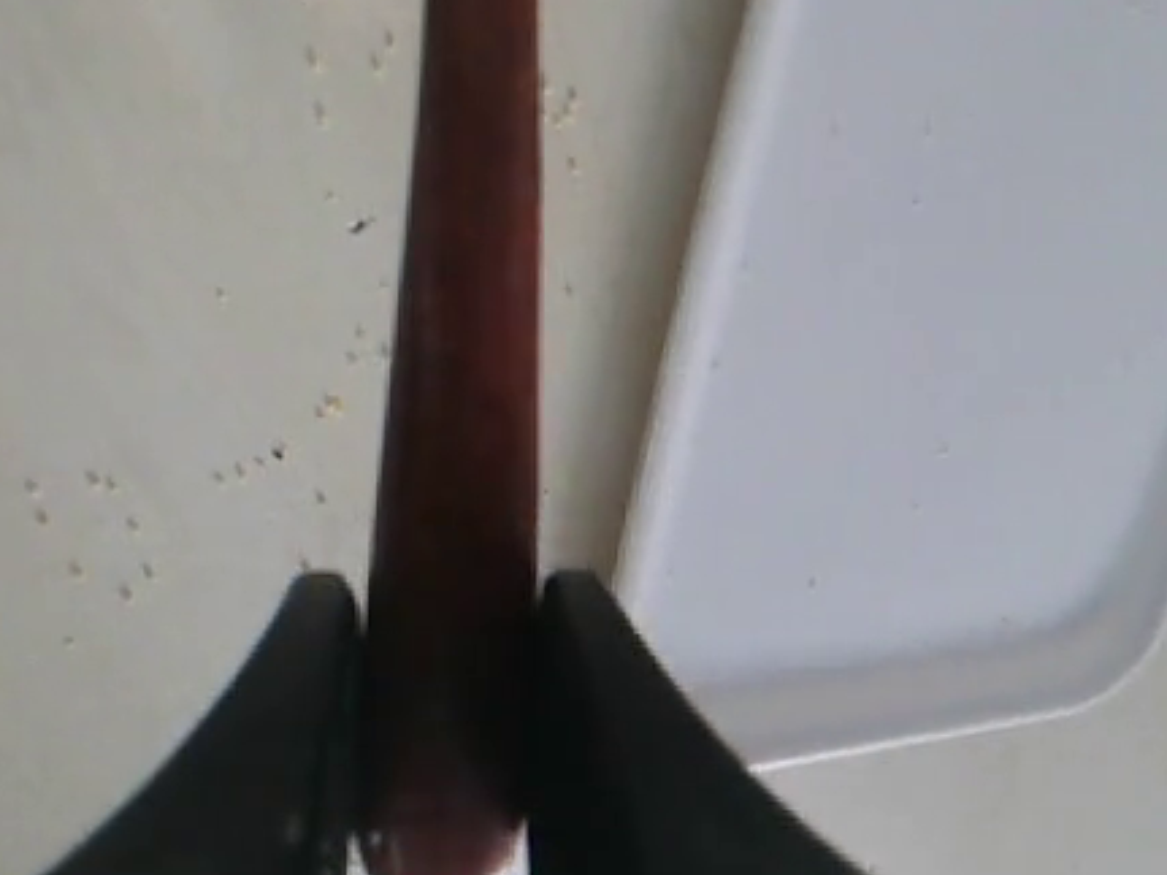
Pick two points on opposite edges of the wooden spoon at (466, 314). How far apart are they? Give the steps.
True size ≈ 1.2 cm
Endpoints: (399, 310), (537, 319)
Size in pixels = √((537 − 399)² + (319 − 310)²) = 138 px
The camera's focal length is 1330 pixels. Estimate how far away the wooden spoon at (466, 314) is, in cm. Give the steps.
Depth = focal length × true size ÷ size in pixels = 1330 × 1.2 ÷ 138 = 11.6 cm
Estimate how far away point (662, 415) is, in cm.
28.9
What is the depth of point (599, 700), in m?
0.09
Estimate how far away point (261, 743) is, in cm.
8.7
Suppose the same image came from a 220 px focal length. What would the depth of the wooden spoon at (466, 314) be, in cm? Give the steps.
Depth = focal length × true size ÷ size in pixels = 220 × 1.2 ÷ 138 = 1.9 cm
